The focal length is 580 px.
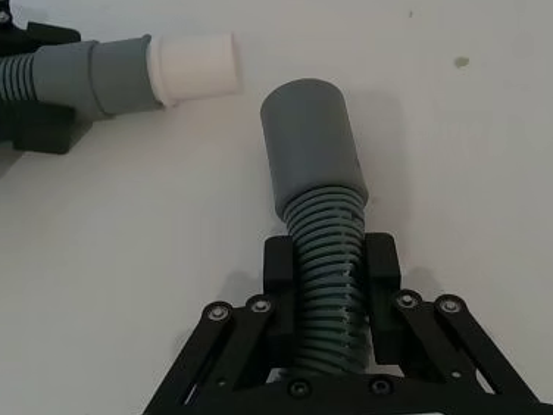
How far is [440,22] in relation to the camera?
188 millimetres

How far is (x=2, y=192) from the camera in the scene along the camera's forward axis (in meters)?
0.183

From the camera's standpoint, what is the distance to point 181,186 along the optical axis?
0.176 m

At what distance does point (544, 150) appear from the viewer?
0.165 m

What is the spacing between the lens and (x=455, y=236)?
0.520 feet

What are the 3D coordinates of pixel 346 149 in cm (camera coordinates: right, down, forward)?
(2.1, -1.7, 16.9)

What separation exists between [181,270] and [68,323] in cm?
3.4

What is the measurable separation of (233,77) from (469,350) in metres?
0.102

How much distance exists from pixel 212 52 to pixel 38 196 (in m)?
0.069

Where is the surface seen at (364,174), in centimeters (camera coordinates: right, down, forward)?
(2.6, -1.0, 16.9)

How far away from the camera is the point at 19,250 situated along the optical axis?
0.175 meters

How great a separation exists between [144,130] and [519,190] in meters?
0.115

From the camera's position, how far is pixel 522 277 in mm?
152

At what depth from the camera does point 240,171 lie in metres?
0.175

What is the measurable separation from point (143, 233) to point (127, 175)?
2.0cm

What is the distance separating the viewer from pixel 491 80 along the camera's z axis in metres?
0.177

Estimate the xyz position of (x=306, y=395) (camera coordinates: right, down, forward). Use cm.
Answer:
(0.6, 3.7, 11.4)
